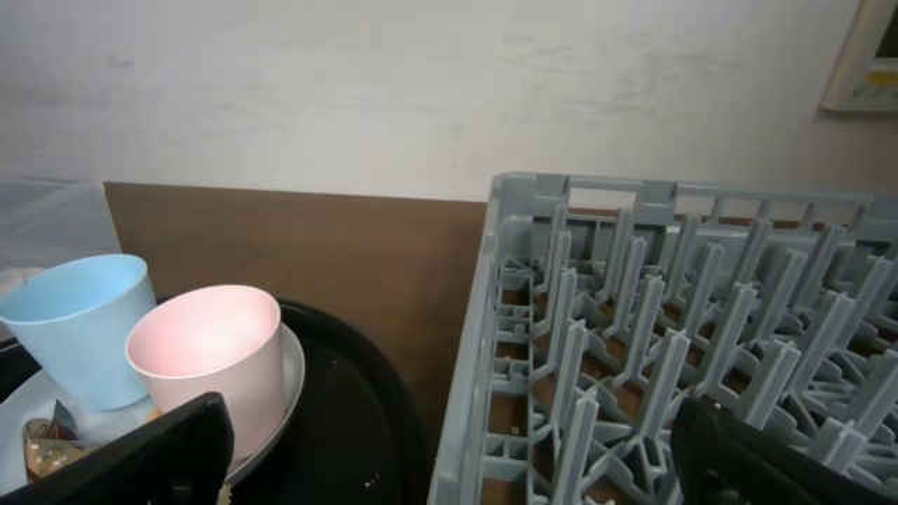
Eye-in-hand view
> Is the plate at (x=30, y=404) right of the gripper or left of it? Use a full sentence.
In the photo, the plate at (x=30, y=404) is found to the left of the gripper.
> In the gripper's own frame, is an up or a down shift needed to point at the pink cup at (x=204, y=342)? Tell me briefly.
Go down.
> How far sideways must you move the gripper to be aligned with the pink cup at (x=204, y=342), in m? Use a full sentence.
The left/right displacement of the pink cup at (x=204, y=342) relative to the tool tip is 0.147 meters to the left.
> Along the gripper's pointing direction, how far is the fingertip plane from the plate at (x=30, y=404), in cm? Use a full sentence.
The along-axis distance from the fingertips to the plate at (x=30, y=404) works out to 15.1 centimeters.
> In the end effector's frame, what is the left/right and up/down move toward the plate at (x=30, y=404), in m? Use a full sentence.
The gripper should go 0.270 meters to the left and 0.141 meters down.
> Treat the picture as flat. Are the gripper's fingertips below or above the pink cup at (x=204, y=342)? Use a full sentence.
In the picture, the gripper's fingertips are below the pink cup at (x=204, y=342).
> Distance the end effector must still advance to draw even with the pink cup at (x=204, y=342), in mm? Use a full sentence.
The remaining forward travel before the fingers are even with the pink cup at (x=204, y=342) is 155 millimeters.
